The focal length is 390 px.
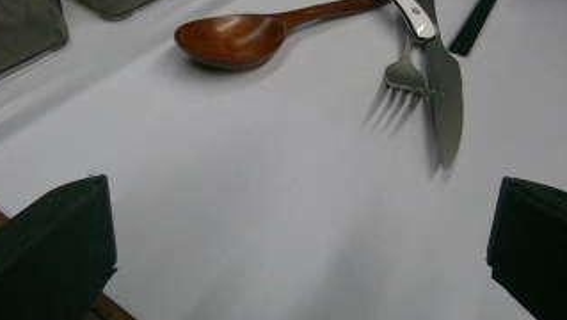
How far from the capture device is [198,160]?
16.6 cm

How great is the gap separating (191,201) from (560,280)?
0.394 ft

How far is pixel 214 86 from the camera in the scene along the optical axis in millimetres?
197

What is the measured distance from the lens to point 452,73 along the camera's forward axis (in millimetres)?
231

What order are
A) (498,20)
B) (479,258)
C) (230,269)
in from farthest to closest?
(498,20) → (479,258) → (230,269)

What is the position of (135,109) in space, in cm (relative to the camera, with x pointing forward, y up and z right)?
(17.8, 2.4, -6.9)

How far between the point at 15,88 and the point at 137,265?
0.11 meters

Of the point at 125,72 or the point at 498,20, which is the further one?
the point at 498,20

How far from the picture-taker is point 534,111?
0.23 m

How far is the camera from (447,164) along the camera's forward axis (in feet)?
0.60

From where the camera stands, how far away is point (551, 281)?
0.234 ft

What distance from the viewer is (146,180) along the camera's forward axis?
15.5 centimetres

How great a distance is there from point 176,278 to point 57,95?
0.11m

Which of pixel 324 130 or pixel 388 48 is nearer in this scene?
pixel 324 130

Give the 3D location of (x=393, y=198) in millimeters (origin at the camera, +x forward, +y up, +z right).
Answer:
(173, -17, 48)

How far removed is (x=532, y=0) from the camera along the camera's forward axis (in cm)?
32.5

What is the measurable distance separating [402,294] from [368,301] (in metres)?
0.01

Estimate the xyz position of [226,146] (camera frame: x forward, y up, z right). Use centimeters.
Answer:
(17.4, 0.6, -2.6)

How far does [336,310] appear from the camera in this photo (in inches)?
5.38

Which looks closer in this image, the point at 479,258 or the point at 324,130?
the point at 479,258

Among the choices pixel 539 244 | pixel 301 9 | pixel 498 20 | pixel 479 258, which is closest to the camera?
pixel 539 244

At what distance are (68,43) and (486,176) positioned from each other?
0.22 metres
